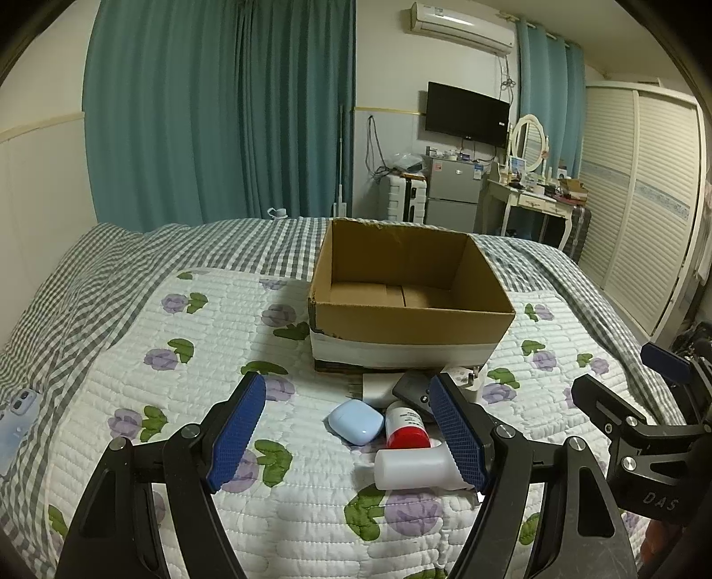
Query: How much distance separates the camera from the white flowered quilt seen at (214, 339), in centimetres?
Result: Its depth is about 31.7 cm.
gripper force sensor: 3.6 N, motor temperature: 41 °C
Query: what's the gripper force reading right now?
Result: 3.6 N
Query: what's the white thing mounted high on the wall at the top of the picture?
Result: it's an air conditioner.
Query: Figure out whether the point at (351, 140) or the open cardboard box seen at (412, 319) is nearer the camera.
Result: The nearer one is the open cardboard box seen at (412, 319).
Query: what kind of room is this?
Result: a bedroom
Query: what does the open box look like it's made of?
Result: cardboard
